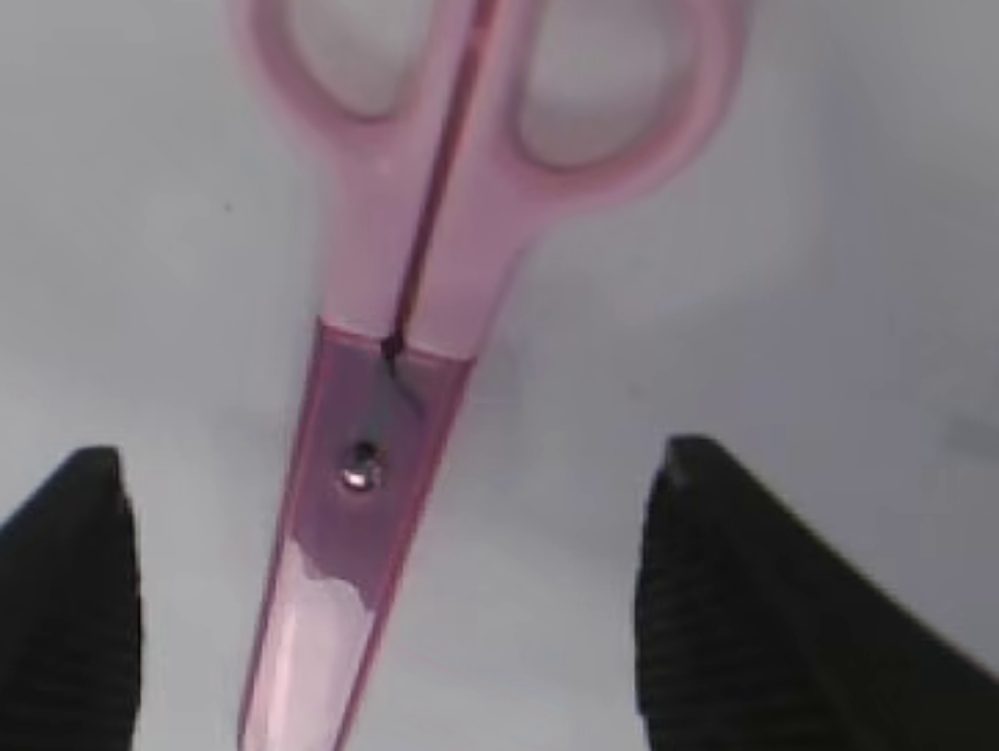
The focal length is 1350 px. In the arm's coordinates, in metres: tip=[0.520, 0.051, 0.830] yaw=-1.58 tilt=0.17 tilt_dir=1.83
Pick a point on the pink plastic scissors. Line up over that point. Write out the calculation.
Pink plastic scissors: pixel (429, 252)
Where the gripper would land: (431, 269)
Offset right in the picture ≈ 0.000 m
Offset up in the picture ≈ 0.002 m
Picture right, in the arm's axes = (cos(yaw), sin(yaw)) = (cos(-1.58), sin(-1.58)) = (-0.009, -1.000)
Picture up, in the arm's axes = (-sin(yaw), cos(yaw)) = (1.000, -0.009)
Move = offset right × picture right + offset up × picture up = 0.000 × (-0.009, -1.000) + 0.002 × (1.000, -0.009) = (0.002, 0.000) m
New position = tip + move = (0.520, 0.051) + (0.002, 0.000) = (0.522, 0.051) m
Length of the move = √(0.002² + 0.000²) = 0.002 m
Lined up before the move (within 0.02 m)? 0.002 < 0.02, so yes
